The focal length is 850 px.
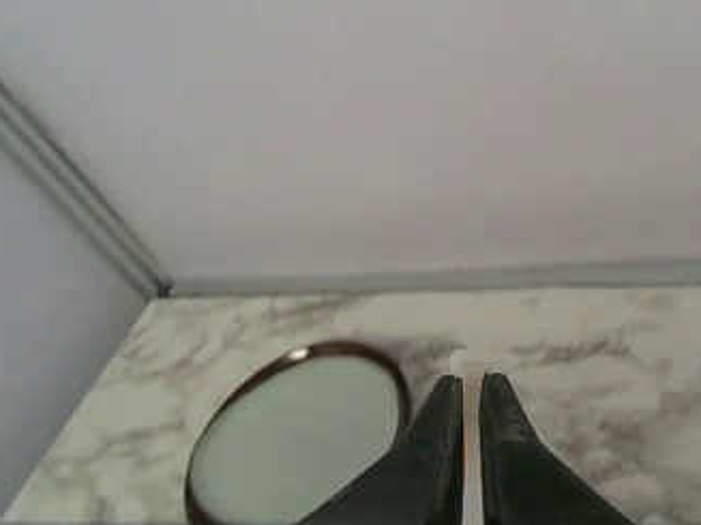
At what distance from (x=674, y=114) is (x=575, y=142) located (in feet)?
0.269

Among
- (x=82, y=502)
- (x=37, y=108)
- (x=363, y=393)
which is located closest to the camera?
(x=363, y=393)

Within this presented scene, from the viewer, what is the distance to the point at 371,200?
78.6 cm

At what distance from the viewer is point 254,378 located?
29.90 inches

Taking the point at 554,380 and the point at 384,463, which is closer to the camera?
the point at 384,463

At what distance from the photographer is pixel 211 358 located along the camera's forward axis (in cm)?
86.4

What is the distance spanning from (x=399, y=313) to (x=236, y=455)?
18.8cm

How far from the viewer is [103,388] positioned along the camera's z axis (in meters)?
0.917

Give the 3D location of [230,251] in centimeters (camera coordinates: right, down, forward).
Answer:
(-12.8, -1.1, 95.3)

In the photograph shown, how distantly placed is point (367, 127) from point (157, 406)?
349 millimetres

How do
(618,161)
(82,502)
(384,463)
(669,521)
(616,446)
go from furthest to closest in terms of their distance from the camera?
(82,502)
(618,161)
(616,446)
(669,521)
(384,463)

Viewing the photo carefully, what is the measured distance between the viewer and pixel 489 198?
717mm

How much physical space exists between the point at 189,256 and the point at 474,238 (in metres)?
0.369

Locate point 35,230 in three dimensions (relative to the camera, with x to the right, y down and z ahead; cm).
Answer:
(-32.1, -3.2, 93.3)

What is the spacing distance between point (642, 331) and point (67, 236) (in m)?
0.629

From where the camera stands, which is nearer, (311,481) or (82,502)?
(311,481)

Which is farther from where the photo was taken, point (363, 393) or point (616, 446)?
point (363, 393)

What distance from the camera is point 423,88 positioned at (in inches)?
26.03

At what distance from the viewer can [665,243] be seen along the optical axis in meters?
0.667

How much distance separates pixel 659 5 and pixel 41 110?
62.5cm

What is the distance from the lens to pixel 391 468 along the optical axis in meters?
0.101

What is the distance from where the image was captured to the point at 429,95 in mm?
662

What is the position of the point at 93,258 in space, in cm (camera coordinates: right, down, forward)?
(-28.0, -0.4, 98.6)
